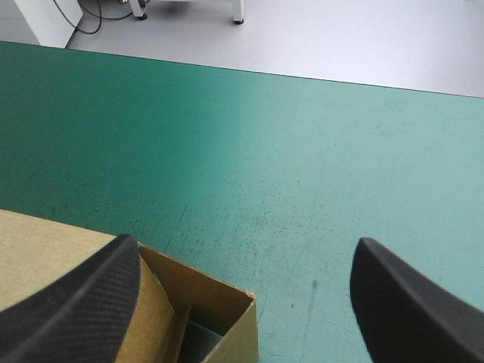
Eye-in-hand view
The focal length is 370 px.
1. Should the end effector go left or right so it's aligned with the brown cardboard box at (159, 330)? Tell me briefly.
left
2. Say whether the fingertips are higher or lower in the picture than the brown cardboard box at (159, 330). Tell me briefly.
In the picture, the fingertips appear higher than the brown cardboard box at (159, 330).
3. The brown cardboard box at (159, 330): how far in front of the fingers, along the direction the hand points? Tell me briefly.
Something like 21.7 cm.
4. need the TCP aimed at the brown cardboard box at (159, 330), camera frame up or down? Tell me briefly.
Move the hand down.
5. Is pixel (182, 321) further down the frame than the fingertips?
Yes.
